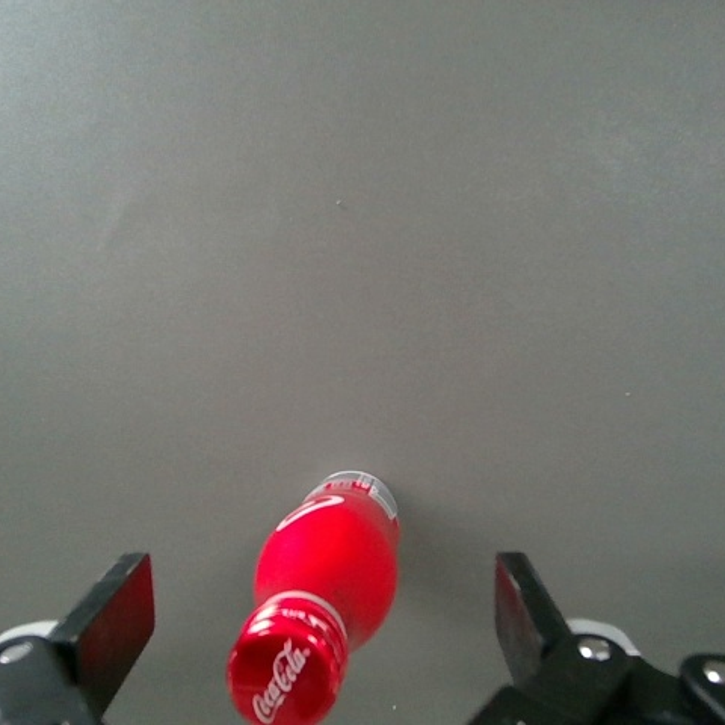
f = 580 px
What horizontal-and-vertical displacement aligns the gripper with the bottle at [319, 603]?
The sideways and vertical offset from the gripper's axis to the bottle at [319, 603] is 0.1 centimetres to the right and 0.5 centimetres down.
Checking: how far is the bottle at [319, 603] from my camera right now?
The depth of the bottle at [319, 603] is 14.5 centimetres.
